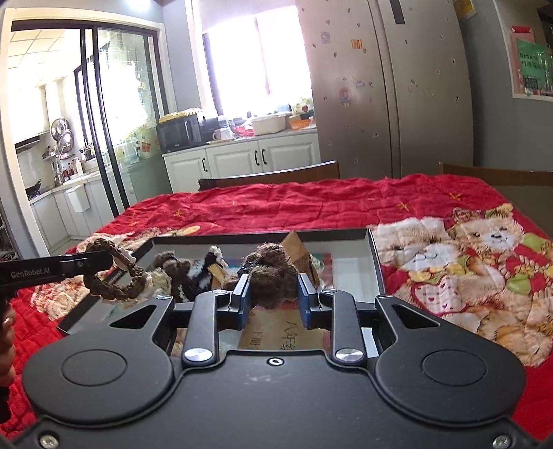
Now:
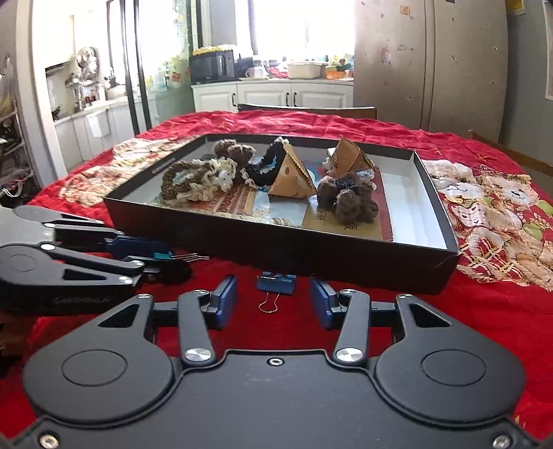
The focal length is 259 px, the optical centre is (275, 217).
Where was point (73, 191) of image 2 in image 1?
[42, 298]
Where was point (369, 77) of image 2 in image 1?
[332, 122]
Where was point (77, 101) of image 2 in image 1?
[56, 175]
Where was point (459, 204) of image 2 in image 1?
[426, 283]
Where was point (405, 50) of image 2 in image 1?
[363, 86]
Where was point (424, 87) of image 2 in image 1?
[389, 120]
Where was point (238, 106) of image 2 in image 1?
[201, 181]
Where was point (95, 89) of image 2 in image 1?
[72, 163]
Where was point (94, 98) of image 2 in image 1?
[72, 172]
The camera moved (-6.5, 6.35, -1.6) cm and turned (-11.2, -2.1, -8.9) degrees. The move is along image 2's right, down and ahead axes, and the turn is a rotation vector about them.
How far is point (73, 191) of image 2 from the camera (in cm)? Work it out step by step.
In image 1: (42, 298)
Lens distortion: too large to triangulate
Depth by eye ~ 34.2 cm
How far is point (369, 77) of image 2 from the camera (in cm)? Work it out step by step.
In image 1: (332, 122)
Lens distortion: too large to triangulate
Depth by eye ~ 116.7 cm
